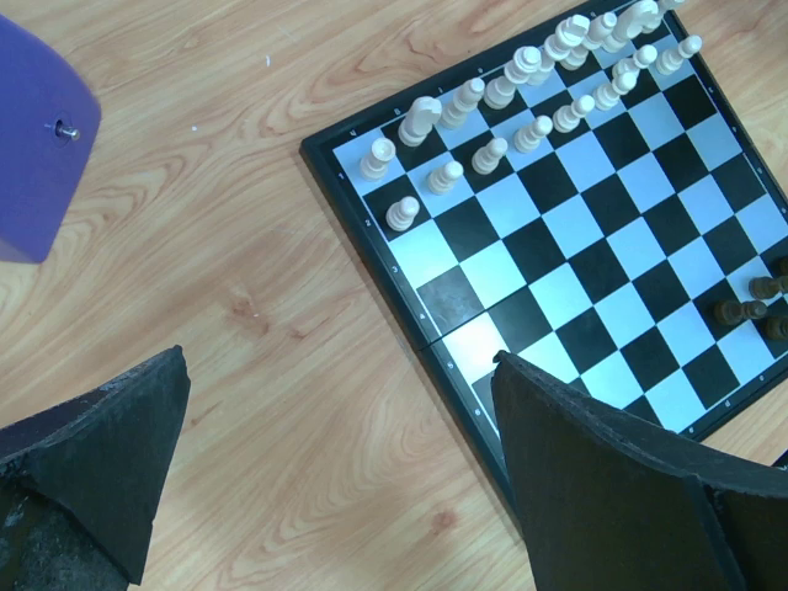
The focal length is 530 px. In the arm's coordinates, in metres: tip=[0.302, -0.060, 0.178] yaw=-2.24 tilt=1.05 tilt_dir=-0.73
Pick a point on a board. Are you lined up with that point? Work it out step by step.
Board: at (568, 264)
Going straight down, the gripper lands at: (307, 373)
Offset right in the image ≈ 0.160 m
Offset up in the image ≈ 0.069 m
Image right, in the arm's axes = (cos(yaw), sin(yaw)) = (cos(-2.24), sin(-2.24)) = (-0.620, -0.784)
Image up, in the arm's axes = (-sin(yaw), cos(yaw)) = (0.784, -0.620)
Move = offset right × image right + offset up × image up = 0.160 × (-0.620, -0.784) + 0.069 × (0.784, -0.620) = (-0.045, -0.168) m
Target = tip + move = (0.302, -0.060) + (-0.045, -0.168) = (0.257, -0.228) m
Distance to move = √((-0.045)² + (-0.168)²) = 0.174 m
Lined up (within 0.02 m)? 0.174 ≥ 0.02, so no
